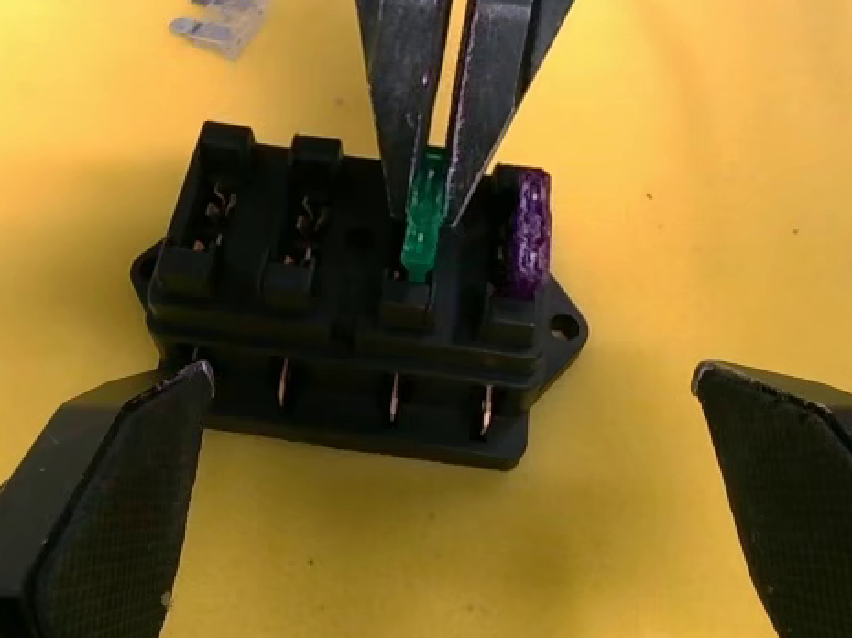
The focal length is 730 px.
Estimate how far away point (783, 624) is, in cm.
8.1
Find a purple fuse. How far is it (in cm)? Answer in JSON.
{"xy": [524, 231], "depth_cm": 10.8}
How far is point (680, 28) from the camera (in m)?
0.18
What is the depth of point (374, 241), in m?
0.12
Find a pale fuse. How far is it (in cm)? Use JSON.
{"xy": [222, 22], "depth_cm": 17.0}
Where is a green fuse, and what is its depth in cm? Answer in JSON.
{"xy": [424, 228], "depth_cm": 10.9}
